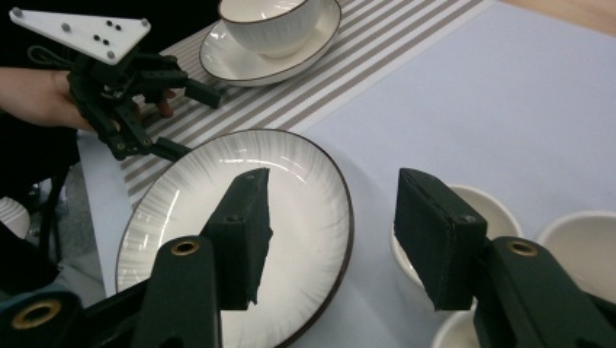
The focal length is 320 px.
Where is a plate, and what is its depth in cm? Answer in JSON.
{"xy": [311, 209], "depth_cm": 24.4}
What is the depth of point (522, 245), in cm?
6.8
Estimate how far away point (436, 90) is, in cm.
30.4
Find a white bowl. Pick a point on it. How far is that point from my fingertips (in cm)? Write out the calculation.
Where the fingertips would meet: at (332, 192), depth: about 11.2 cm
White bowl: at (270, 25), depth: about 31.5 cm
Forward = object depth - fingertip depth = 31.5 - 11.2 = 20.3 cm
Right of the fingertips: about -4.5 cm
Down from the fingertips: about -15.5 cm
Straight-line distance = sqrt(forward^2 + right^2 + down^2) = sqrt(20.3^2 + (-4.5)^2 + (-15.5)^2) = 25.9 cm
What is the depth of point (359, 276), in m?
0.224
